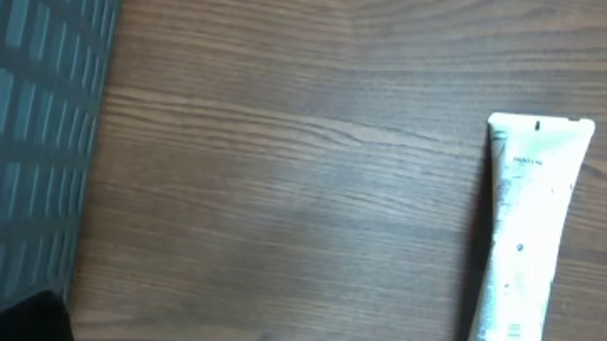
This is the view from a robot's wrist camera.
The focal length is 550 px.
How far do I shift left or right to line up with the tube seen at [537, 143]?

Estimate: 5.4 inches to the right.

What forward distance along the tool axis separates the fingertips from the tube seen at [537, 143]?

11.2 inches forward.

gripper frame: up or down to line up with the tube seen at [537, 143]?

The gripper should go down.

